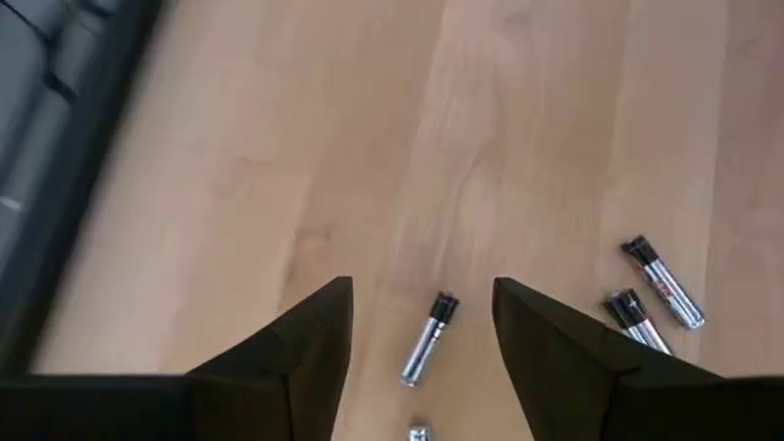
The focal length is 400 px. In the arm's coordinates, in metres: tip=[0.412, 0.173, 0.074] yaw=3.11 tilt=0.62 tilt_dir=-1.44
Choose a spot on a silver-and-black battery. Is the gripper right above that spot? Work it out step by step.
Silver-and-black battery: pixel (445, 305)
Where the gripper would land: (437, 307)
Error right in the image ≈ 0.004 m
Error up in the image ≈ 0.000 m
Image right, in the arm's axes = (cos(yaw), sin(yaw)) = (cos(3.11), sin(3.11)) = (-1.000, 0.032)
Image up, in the arm's axes = (-sin(yaw), cos(yaw)) = (-0.032, -1.000)
Move = error right × image right + error up × image up = 0.004 × (-1.000, 0.032) + 0.000 × (-0.032, -1.000) = (-0.004, 0.000) m
Target = tip + move = (0.412, 0.173) + (-0.004, 0.000) = (0.408, 0.173) m
Length of the move = √((-0.004)² + 0.000²) = 0.004 m
Lined up (within 0.02 m)? 0.004 < 0.02, so yes
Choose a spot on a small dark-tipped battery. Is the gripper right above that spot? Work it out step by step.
Small dark-tipped battery: pixel (621, 304)
Where the gripper would land: (437, 307)
Error right in the image ≈ 0.076 m
Error up in the image ≈ 0.000 m
Image right, in the arm's axes = (cos(yaw), sin(yaw)) = (cos(3.11), sin(3.11)) = (-1.000, 0.032)
Image up, in the arm's axes = (-sin(yaw), cos(yaw)) = (-0.032, -1.000)
Move = error right × image right + error up × image up = 0.076 × (-1.000, 0.032) + 0.000 × (-0.032, -1.000) = (-0.076, 0.002) m
Target = tip + move = (0.412, 0.173) + (-0.076, 0.002) = (0.336, 0.175) m
Length of the move = √((-0.076)² + 0.002²) = 0.076 m
Lined up (within 0.02 m)? 0.076 ≥ 0.02, so no
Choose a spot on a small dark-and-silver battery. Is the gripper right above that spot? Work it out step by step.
Small dark-and-silver battery: pixel (638, 249)
Where the gripper would land: (437, 307)
Error right in the image ≈ 0.087 m
Error up in the image ≈ 0.023 m
Image right, in the arm's axes = (cos(yaw), sin(yaw)) = (cos(3.11), sin(3.11)) = (-1.000, 0.032)
Image up, in the arm's axes = (-sin(yaw), cos(yaw)) = (-0.032, -1.000)
Move = error right × image right + error up × image up = 0.087 × (-1.000, 0.032) + 0.023 × (-0.032, -1.000) = (-0.088, -0.020) m
Target = tip + move = (0.412, 0.173) + (-0.088, -0.020) = (0.324, 0.153) m
Length of the move = √((-0.088)² + (-0.020)²) = 0.090 m
Lined up (within 0.02 m)? 0.090 ≥ 0.02, so no
